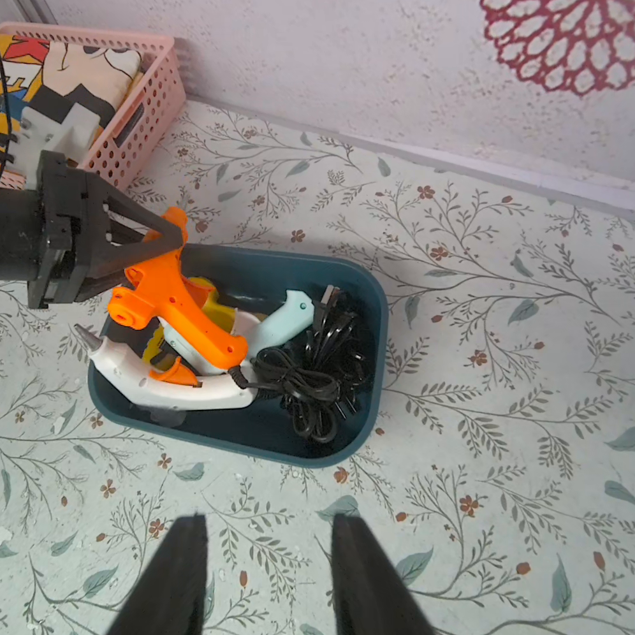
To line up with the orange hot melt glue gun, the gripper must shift left.
